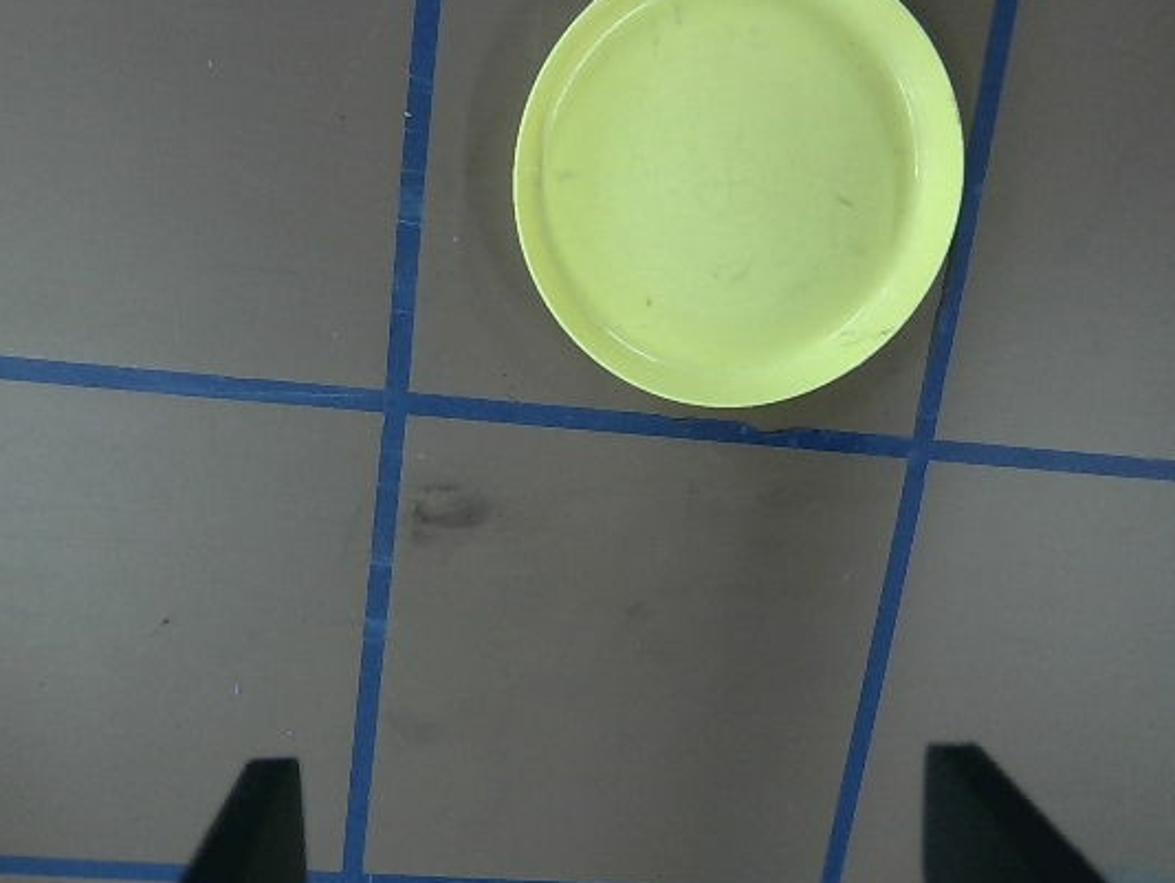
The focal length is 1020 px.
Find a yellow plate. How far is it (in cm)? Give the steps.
Pixel: (740, 172)
Opposite edges: (513, 173), (962, 173)
Apparent size = 962 − 513 = 449 px
Physical size ≈ 18.5 cm
Depth = focal length × physical size ÷ apparent size = 1020 × 18.5 ÷ 449 = 42.0 cm
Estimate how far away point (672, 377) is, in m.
0.433
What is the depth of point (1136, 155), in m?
0.440
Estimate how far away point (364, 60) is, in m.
0.406
